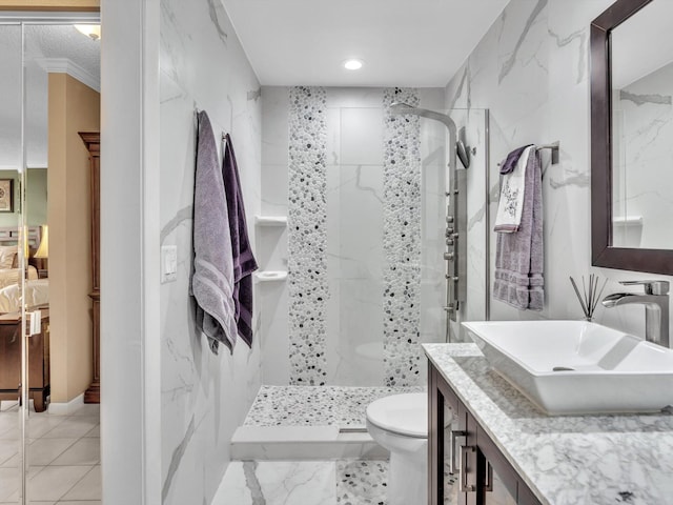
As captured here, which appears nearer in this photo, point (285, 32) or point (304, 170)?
point (285, 32)

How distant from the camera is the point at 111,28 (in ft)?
4.23

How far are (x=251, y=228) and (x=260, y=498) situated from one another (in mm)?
1618

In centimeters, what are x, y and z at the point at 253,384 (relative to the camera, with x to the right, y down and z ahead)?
(-58, 93, 288)

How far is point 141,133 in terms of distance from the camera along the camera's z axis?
1.29 metres

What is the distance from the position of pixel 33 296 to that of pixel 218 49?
4.63 feet

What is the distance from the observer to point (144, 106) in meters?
1.29

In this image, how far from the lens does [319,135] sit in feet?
9.47

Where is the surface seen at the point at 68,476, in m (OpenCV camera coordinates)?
(-1.07, 0.89, 1.64)

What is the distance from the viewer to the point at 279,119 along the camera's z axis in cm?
320

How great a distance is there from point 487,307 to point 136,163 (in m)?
1.98

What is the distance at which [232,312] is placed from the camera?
1743mm

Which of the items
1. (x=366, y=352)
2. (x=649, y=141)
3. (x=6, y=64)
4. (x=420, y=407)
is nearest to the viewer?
(x=649, y=141)

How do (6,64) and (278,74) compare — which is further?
(278,74)

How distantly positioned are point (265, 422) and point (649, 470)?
7.49 ft

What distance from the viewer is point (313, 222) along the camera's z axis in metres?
2.90

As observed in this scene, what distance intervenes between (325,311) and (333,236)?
1.76ft

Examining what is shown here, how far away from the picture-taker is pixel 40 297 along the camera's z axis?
5.38 ft

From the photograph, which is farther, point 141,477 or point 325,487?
point 325,487

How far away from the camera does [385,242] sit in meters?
2.52

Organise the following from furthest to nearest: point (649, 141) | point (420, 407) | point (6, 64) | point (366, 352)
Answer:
1. point (366, 352)
2. point (420, 407)
3. point (6, 64)
4. point (649, 141)

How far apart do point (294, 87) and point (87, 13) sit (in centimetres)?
183

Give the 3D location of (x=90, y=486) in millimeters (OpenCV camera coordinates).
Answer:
(-997, 950, 1665)
